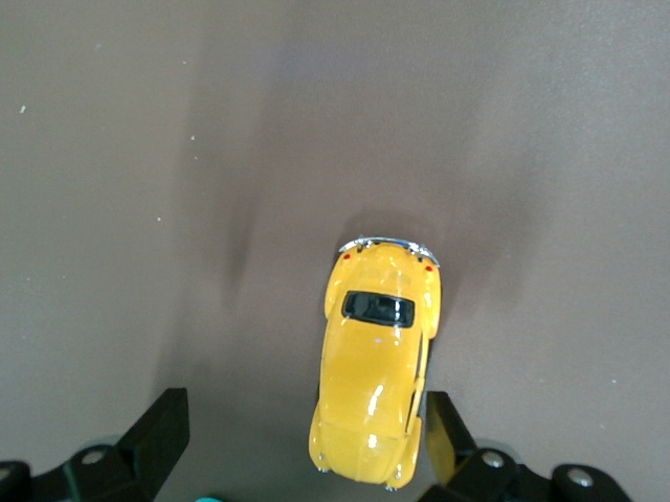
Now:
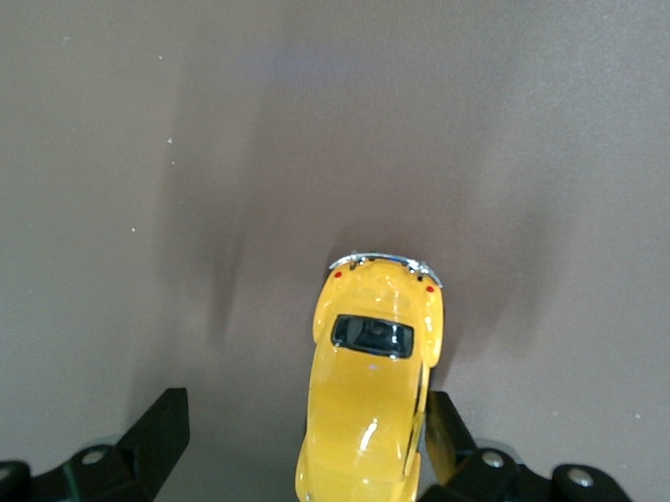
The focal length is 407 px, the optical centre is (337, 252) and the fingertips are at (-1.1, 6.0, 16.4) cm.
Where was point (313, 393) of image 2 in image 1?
[325, 362]
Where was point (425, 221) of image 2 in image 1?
[424, 208]
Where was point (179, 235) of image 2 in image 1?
[199, 224]
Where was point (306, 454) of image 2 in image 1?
[318, 419]
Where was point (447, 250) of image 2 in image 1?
[443, 234]
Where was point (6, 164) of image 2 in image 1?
[41, 160]
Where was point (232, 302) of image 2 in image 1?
[249, 285]
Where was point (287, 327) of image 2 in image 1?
[299, 306]
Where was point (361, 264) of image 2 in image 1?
[367, 247]
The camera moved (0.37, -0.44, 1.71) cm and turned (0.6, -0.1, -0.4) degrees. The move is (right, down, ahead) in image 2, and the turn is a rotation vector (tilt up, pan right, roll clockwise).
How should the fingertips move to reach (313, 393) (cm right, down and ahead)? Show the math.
Same point in image 1: (325, 362)
Lens distortion: small
Without the rotation = (325, 362) rotated by (-0.6, 0.1, 0.4) degrees = (325, 366)
Shift in y = 366 - 393 = -27 px
Pixels from centre = 366 - 252 = 114 px
Depth = (focal length * move down - pixels from centre * move ahead) / shift = (407 * (-0.44) - 114 * 1.71) / (-27) = (-179.08 - 194.94) / (-27) = -374.02 / (-27) = 13.9 cm
Right of the camera = (x - centre x) * depth / focal length = (313 - 337) * 13.9 / 407 = -0.8 cm
Down from the camera = (y - centre y) * depth / focal length = (393 - 252) * 13.9 / 407 = 4.8 cm
Offset = (right, down, depth) - fingertips = (-0.8, 4.8, 13.9) - (-1.1, 6.0, 16.4) = (0.3, -1.2, -2.5) cm
Between the fingers? maybe
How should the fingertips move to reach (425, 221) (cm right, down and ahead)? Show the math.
Same point in image 1: (424, 208)
Lens distortion: small
Without the rotation = (424, 208) rotated by (-0.6, 0.1, 0.4) degrees = (425, 213)
Shift in y = 213 - 221 = -8 px, too small to triangulate
Estimated depth ~ 14.9 cm
Right of the camera = (x - centre x) * depth / focal length = (425 - 337) * 14.9 / 407 = 3.2 cm
Down from the camera = (y - centre y) * depth / focal length = (221 - 252) * 14.9 / 407 = -1.1 cm
Offset = (right, down, depth) - fingertips = (3.2, -1.1, 14.9) - (-1.1, 6.0, 16.4) = (4.3, -7.1, -1.5) cm
Between the fingers? no
